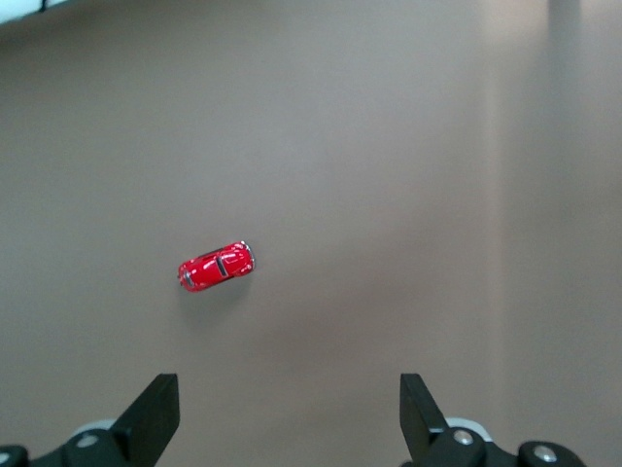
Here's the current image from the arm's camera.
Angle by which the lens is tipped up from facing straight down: 6°
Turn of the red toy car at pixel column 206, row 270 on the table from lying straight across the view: 20°
